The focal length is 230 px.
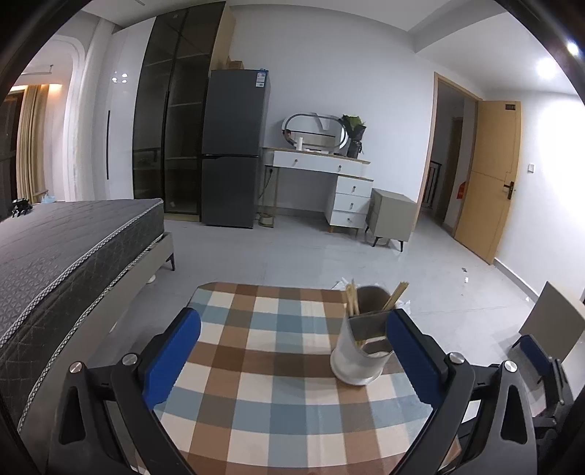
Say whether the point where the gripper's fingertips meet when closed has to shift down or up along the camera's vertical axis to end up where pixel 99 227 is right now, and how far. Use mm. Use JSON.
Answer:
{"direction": "up", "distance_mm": 127}

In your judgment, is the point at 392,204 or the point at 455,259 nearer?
the point at 392,204

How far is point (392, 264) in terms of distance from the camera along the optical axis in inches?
66.61

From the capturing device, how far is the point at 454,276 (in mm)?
1601

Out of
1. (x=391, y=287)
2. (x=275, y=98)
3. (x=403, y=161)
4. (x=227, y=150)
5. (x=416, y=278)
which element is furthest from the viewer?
(x=403, y=161)

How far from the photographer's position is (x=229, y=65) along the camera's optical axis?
1.533 meters

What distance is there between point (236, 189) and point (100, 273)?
1.381 meters

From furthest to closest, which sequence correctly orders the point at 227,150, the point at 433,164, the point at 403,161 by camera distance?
the point at 433,164 → the point at 403,161 → the point at 227,150

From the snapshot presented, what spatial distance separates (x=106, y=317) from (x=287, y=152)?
168.5 cm

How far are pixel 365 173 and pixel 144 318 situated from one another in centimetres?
195.3

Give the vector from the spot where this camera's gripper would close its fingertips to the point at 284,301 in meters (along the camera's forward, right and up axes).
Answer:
(0.481, -0.021, -0.108)

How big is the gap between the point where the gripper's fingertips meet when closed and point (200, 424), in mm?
330

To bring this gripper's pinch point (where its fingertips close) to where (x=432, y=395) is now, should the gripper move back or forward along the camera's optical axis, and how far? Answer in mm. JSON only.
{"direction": "back", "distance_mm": 73}

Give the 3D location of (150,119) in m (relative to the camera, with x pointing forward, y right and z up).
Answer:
(1.549, -1.328, 1.225)

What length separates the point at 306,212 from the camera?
2485 millimetres

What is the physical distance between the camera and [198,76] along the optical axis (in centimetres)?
142.1

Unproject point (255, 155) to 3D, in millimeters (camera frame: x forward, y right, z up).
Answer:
(1703, -292, 759)

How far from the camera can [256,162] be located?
172.9 centimetres

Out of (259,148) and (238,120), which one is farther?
(259,148)

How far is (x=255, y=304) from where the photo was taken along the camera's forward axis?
588 millimetres

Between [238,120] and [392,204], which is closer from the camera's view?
[238,120]

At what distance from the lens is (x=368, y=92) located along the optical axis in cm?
185.0

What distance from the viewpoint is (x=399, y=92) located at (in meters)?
1.830

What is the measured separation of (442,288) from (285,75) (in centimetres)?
241.7

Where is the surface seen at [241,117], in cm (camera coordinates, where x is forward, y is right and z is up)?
(154.3, -39.9, 104.9)

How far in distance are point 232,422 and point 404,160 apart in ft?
8.737

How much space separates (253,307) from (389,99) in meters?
2.478
